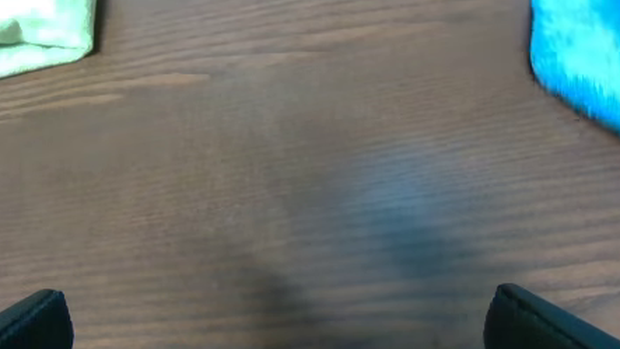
* **sensor-to-spot at pixel (505, 154) distance:** 244 mm
* **viewer distance to the spot at pixel (374, 28):** 310 mm
* **the spot at pixel (0, 188) camera range:** 274 mm
* **camera range to the spot at pixel (538, 94):** 262 mm
* **the spot at pixel (581, 161) range from camera:** 237 mm
* **the spot at pixel (391, 271) distance from lens:** 218 mm
* **camera-to-spot at pixel (421, 170) distance:** 245 mm
